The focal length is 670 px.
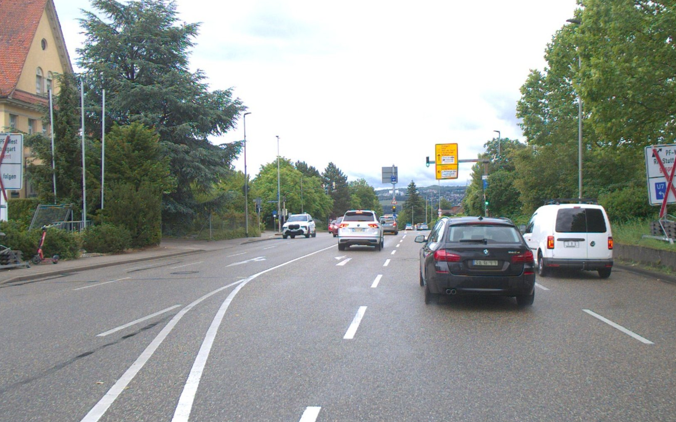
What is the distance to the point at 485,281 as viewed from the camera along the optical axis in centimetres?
1015

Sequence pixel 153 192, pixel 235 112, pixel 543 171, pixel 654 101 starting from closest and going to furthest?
pixel 654 101 → pixel 153 192 → pixel 543 171 → pixel 235 112

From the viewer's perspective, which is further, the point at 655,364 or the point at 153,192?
the point at 153,192

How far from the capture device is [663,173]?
1893 centimetres

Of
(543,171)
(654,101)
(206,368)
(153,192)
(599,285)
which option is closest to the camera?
(206,368)

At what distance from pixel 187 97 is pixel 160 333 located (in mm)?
32741

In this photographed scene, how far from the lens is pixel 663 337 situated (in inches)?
330

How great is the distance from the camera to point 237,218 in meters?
48.2

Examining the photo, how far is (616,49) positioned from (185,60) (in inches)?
1137

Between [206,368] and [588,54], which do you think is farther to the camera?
[588,54]

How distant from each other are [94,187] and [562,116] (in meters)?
22.2

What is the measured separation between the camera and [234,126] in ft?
146

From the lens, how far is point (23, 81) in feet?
150

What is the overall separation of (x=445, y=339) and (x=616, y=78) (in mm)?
14320

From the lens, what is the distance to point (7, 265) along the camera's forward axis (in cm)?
2056

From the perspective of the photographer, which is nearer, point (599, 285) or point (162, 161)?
point (599, 285)

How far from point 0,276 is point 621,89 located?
18741 mm

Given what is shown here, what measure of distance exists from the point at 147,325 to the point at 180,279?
759 centimetres

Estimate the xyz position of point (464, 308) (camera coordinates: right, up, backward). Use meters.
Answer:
(2.07, -1.53, -10.97)

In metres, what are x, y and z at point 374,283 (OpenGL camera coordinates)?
(0.81, -1.54, -14.91)

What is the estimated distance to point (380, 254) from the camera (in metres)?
25.4

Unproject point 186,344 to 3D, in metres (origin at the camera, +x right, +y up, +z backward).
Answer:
(-1.79, -1.51, -8.05)

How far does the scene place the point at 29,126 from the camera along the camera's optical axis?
46377 millimetres
